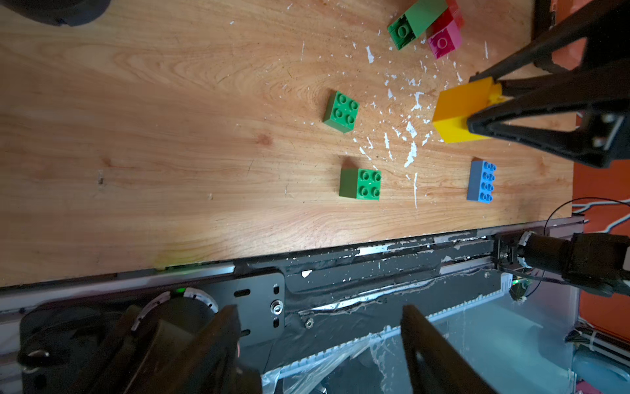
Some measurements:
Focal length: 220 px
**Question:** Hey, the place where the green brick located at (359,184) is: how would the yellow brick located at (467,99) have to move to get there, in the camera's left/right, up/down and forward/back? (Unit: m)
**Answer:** Left by 0.081 m, down by 0.066 m and forward by 0.050 m.

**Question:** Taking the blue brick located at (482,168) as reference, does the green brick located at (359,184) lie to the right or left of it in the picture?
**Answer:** Left.

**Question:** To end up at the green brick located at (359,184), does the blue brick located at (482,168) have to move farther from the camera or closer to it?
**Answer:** Closer.

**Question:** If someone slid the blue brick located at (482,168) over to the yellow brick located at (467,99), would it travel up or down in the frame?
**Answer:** Up.

